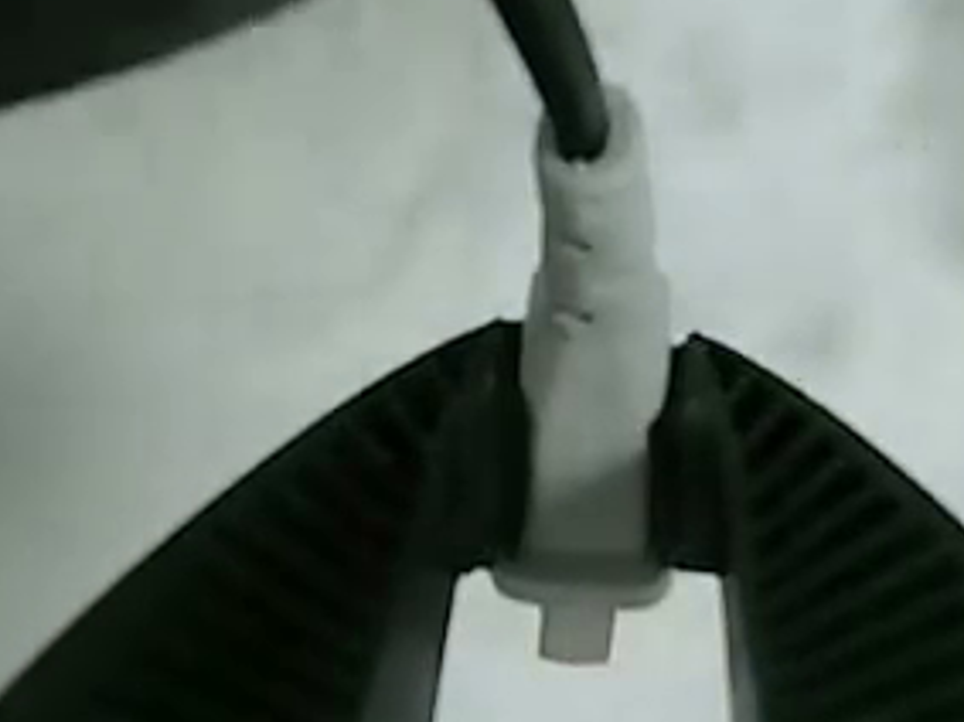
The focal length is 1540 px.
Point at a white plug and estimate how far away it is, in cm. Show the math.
Position in the image: (573, 267)
Edges: (518, 367), (667, 381)
Span in the image = √((667 − 518)² + (381 − 367)²) = 150 px
Real span ≈ 1.2 cm
Distance = focal length × real span / span in the image = 1540 × 1.2 / 150 = 12.3 cm
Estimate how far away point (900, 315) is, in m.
0.221
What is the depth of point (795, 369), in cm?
21.9
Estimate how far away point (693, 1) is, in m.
0.225
